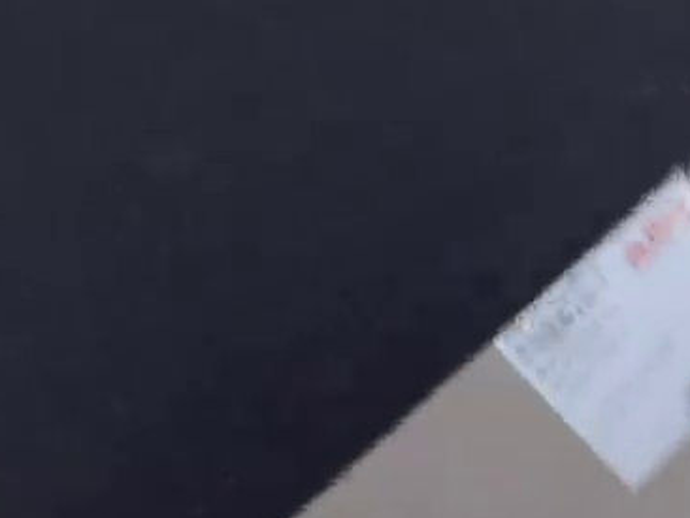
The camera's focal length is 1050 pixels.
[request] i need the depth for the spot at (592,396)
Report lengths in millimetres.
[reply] 231 mm
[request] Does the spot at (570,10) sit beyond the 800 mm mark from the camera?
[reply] no
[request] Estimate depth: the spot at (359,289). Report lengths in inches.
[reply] 13.5 in
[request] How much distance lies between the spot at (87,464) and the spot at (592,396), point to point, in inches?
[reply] 6.6 in
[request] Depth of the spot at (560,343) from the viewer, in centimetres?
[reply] 23.7 cm
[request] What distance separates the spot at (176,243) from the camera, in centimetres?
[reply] 35.0 cm
